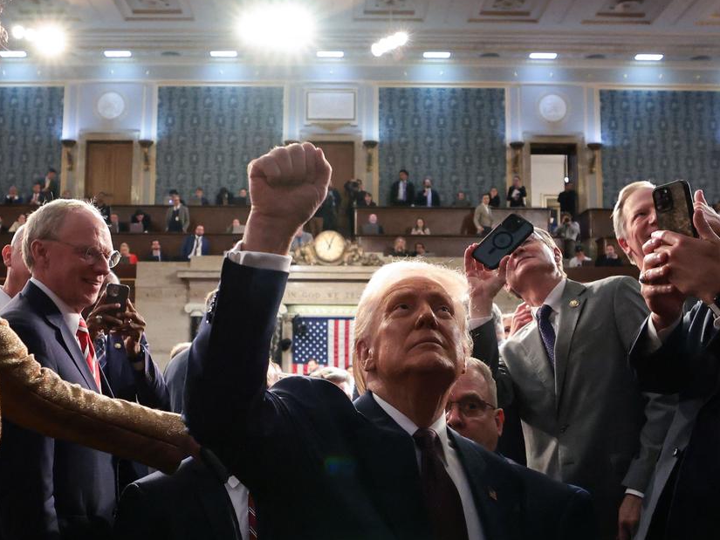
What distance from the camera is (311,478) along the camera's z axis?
55.6 inches

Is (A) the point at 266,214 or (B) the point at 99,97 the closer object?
(A) the point at 266,214

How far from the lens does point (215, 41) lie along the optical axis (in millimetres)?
14111

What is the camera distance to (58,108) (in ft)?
49.0

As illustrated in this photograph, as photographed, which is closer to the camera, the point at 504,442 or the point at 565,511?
the point at 565,511

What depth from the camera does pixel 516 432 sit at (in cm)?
277

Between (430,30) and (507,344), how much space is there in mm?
11864

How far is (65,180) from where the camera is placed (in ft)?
48.1

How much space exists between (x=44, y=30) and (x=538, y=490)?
13963mm

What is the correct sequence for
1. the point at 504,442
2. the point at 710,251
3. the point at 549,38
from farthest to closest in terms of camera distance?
the point at 549,38, the point at 504,442, the point at 710,251

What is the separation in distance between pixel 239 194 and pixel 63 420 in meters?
13.0

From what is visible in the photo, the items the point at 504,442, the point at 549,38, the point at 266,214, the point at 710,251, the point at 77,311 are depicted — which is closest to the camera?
the point at 266,214

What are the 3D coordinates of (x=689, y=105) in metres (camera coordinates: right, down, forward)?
(6.23, -3.11, 14.91)

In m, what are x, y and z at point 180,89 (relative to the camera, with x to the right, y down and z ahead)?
(-3.42, -3.44, 14.96)

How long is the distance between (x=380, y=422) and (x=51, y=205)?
1.39m

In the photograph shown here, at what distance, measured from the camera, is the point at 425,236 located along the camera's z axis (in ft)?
38.6

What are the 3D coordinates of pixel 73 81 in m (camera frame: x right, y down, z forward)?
(-5.42, -3.57, 14.87)

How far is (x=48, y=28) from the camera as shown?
44.1 ft

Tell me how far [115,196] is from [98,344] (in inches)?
493

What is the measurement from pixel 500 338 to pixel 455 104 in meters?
12.3

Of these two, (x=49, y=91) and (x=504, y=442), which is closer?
(x=504, y=442)

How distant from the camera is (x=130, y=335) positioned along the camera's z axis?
2686mm

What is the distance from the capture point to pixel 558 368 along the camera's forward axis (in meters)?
2.46
